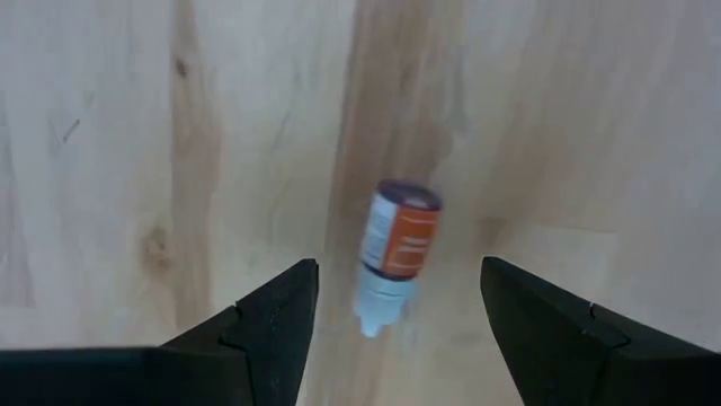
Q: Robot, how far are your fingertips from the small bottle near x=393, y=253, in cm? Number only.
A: 1.4
